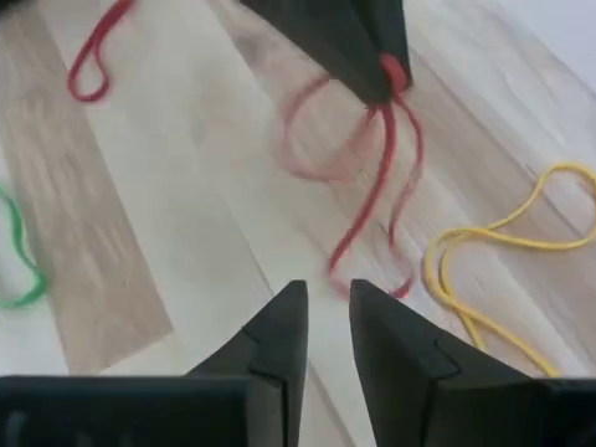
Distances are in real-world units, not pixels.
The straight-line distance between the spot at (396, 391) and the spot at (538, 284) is 11.8 cm.
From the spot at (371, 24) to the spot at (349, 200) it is 8.6 cm.
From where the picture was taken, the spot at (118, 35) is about 22.8 cm away.
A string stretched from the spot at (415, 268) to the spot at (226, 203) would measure 8.8 cm.
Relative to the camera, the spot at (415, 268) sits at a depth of 16.8 cm.
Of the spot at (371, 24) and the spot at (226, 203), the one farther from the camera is the spot at (226, 203).
